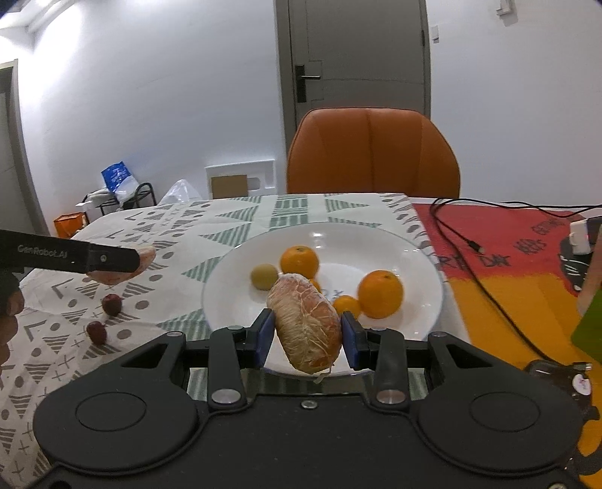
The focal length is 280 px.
* **the spot at pixel (523,109) → the spot at pixel (180,272) length (cm):** 102.1
* **the spot at pixel (318,324) distance to camera (cm):** 12.1
* **the spot at pixel (226,265) camera distance (cm):** 26.6
* **the spot at pixel (209,311) / the spot at pixel (303,389) distance (cm):** 9.3
